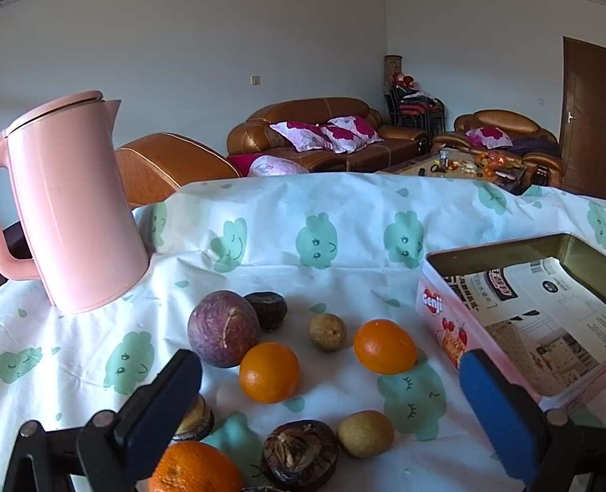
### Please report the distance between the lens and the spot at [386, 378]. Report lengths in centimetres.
The camera is 18.3 centimetres from the spot at [386, 378].

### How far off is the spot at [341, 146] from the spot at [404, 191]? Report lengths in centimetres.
About 237.4 centimetres apart.

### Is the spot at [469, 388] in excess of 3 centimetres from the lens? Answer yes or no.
Yes

